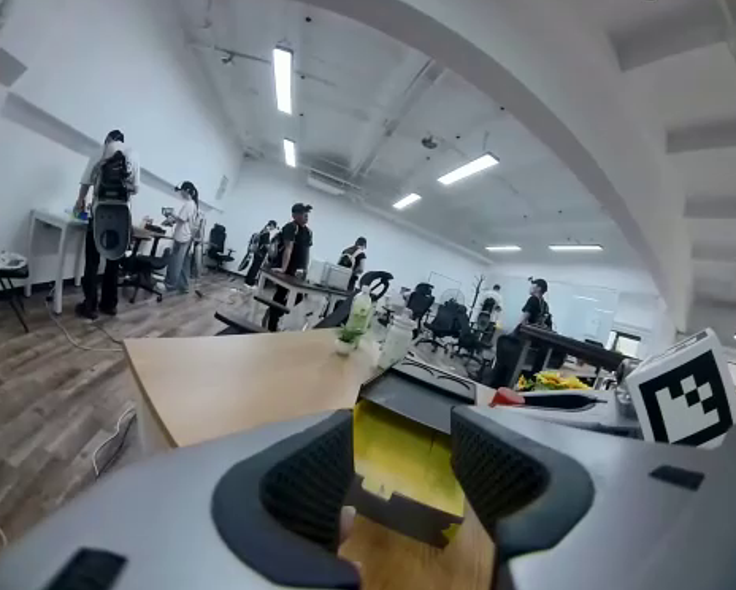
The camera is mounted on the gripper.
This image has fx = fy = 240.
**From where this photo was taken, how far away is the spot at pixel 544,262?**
5.45 m.

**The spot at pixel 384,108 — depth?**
2.95 m.

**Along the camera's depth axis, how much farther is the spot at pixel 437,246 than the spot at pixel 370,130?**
2.05 m.

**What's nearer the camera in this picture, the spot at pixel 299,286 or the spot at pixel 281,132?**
The spot at pixel 299,286.

